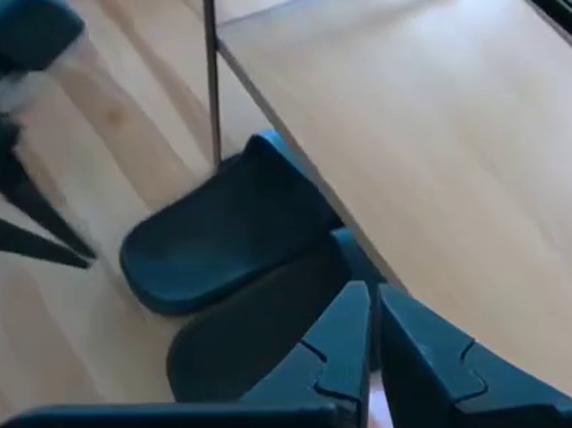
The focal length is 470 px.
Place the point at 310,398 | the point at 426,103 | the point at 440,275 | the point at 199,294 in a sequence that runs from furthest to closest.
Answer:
1. the point at 199,294
2. the point at 426,103
3. the point at 440,275
4. the point at 310,398

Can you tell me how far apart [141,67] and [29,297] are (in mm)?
217

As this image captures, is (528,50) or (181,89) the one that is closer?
(528,50)

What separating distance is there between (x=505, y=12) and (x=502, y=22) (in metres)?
0.01

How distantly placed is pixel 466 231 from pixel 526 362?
0.207 ft

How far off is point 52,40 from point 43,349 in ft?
0.65

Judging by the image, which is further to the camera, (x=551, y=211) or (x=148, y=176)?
(x=148, y=176)

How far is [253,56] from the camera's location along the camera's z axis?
0.26 metres

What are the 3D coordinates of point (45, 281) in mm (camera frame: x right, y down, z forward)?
(-166, 47, 345)

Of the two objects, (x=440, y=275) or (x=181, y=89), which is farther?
(x=181, y=89)

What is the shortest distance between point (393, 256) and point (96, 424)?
0.18 m

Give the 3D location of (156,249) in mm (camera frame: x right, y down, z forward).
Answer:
(-87, 25, 334)

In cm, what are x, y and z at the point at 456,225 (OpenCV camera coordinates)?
(8.0, 0.5, 21.3)

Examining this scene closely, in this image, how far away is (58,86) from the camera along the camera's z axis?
16.62 inches

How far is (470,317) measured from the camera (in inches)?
7.56

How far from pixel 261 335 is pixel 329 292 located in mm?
55

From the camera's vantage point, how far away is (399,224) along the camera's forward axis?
0.695 feet

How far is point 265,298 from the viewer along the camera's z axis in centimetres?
31.9

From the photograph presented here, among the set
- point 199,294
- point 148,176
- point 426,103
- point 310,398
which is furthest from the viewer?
point 148,176

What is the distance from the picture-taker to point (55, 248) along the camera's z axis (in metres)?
0.26

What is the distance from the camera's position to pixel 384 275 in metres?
0.21

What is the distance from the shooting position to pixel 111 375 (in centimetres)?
31.7

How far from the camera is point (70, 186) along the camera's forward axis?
381mm
